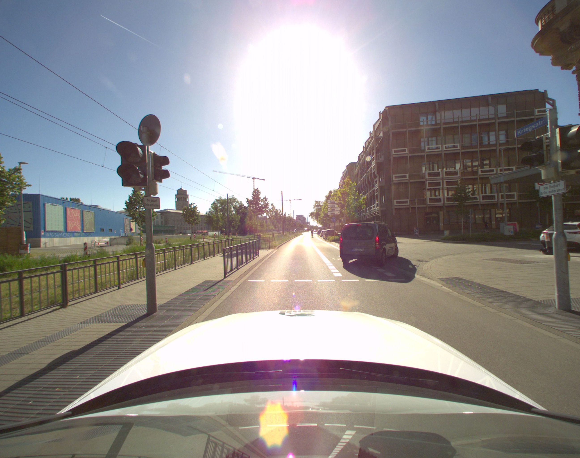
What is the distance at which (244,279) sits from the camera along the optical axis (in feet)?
22.3

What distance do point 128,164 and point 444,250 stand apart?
1503cm

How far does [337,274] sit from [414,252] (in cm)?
785

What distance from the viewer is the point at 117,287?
20.7 feet

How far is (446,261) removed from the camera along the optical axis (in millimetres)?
9227

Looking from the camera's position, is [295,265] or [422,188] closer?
[295,265]

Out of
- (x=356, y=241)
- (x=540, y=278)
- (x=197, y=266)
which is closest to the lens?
(x=540, y=278)

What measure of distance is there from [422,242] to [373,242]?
13.9 meters

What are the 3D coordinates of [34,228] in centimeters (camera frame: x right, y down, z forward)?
(-3938, 19, 3292)

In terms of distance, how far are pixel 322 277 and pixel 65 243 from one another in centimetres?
5233

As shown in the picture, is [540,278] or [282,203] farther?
[282,203]

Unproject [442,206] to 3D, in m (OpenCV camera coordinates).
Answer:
(23.48, -3.36, 34.38)

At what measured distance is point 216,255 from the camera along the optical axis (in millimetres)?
13593

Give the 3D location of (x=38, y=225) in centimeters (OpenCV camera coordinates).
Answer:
(-3904, -29, 3310)

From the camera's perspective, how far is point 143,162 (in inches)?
155

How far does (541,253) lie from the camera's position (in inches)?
399

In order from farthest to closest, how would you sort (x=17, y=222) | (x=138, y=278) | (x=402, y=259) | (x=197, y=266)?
(x=17, y=222) → (x=402, y=259) → (x=197, y=266) → (x=138, y=278)

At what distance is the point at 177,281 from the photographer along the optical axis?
6.45m

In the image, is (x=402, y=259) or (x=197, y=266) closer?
(x=197, y=266)

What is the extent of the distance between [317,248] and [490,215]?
108 ft

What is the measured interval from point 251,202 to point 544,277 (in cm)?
1754

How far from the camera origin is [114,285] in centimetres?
695

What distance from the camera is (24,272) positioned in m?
9.81
